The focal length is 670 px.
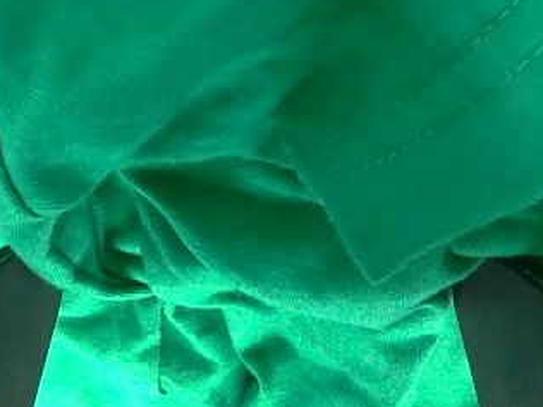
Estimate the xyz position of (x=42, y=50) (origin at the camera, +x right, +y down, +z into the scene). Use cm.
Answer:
(-3.5, -2.3, 9.9)

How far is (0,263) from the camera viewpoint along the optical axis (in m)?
0.119

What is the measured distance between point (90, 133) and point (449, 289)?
0.264 ft

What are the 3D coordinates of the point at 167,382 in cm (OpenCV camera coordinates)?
(-2.6, 4.5, 17.0)

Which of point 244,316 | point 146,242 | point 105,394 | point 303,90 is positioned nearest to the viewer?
point 303,90

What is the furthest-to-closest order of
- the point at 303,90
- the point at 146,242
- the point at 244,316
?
the point at 244,316, the point at 146,242, the point at 303,90

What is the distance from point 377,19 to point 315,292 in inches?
2.12

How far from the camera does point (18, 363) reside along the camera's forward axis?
0.406 feet

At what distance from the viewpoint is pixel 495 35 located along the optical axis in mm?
93

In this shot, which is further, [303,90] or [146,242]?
[146,242]

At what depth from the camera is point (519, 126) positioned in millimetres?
100

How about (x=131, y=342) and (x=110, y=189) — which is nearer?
(x=110, y=189)

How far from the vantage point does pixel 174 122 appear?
10.9cm

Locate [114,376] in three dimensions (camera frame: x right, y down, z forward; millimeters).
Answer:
(-42, 46, 179)

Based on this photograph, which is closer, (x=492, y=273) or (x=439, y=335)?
(x=492, y=273)

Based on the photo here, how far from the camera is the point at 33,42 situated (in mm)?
99

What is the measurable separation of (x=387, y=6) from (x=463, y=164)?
0.028m

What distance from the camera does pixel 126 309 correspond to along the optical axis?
0.154 metres

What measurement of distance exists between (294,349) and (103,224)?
0.055 metres

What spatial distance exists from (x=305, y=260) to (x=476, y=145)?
1.56 inches

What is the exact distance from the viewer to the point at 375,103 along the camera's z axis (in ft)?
0.339

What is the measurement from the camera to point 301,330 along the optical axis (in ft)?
0.497
